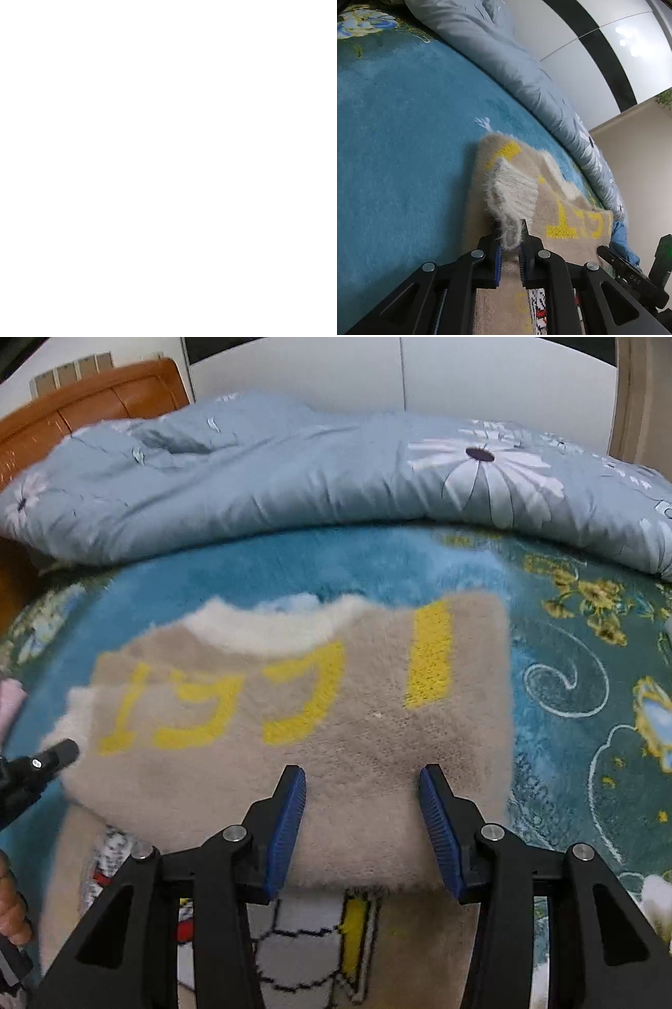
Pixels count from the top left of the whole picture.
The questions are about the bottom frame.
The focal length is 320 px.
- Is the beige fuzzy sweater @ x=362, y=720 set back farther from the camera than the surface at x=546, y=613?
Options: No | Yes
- No
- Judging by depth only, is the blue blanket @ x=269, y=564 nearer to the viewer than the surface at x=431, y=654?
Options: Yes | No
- No
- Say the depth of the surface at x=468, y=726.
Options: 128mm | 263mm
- 128mm
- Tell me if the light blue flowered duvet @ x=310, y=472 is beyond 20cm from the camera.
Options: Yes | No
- Yes
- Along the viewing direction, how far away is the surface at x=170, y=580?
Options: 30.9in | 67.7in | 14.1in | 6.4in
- 14.1in
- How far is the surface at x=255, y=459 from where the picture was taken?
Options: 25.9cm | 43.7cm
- 43.7cm
